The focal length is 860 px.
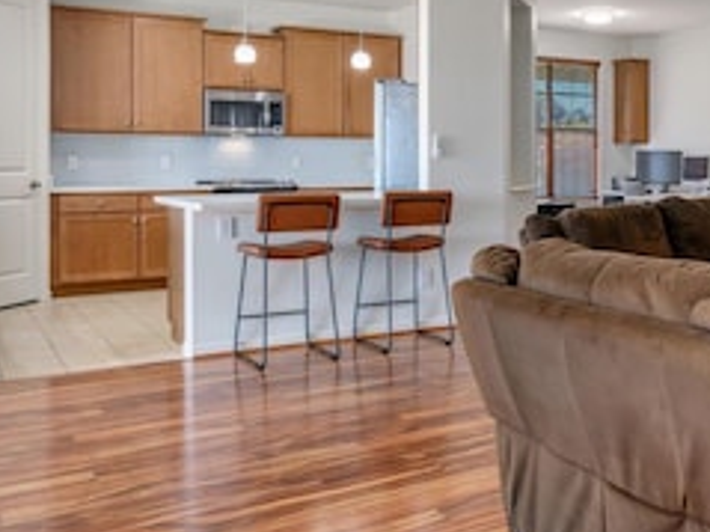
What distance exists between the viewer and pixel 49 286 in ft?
24.9

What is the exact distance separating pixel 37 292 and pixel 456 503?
17.3 feet

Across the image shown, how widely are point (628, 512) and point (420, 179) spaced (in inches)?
153

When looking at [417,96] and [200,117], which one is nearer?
[417,96]

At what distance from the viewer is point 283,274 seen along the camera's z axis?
5483 millimetres

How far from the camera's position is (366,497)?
3.12 metres

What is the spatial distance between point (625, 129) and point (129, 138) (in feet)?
18.0

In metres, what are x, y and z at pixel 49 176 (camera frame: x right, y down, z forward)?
(-2.35, -0.76, 7.50)

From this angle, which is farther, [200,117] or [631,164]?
[631,164]

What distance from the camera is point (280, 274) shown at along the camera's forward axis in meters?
5.48

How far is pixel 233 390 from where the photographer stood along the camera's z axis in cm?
460

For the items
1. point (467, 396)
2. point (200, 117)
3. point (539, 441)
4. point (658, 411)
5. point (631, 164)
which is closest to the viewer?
point (658, 411)

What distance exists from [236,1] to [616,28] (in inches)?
168

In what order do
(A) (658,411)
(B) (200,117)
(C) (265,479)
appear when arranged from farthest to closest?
(B) (200,117) > (C) (265,479) > (A) (658,411)

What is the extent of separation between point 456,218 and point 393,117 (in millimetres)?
853

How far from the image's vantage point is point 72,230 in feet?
25.0

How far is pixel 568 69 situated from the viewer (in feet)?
32.0

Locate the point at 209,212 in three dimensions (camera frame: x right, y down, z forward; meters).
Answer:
(-0.79, -0.33, 5.23)

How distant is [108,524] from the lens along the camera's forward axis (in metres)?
3.09

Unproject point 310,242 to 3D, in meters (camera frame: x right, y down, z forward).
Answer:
(-0.22, -0.16, 5.20)

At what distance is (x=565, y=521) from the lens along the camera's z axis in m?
2.13

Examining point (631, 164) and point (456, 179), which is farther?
point (631, 164)

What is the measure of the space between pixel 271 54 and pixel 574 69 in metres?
3.69
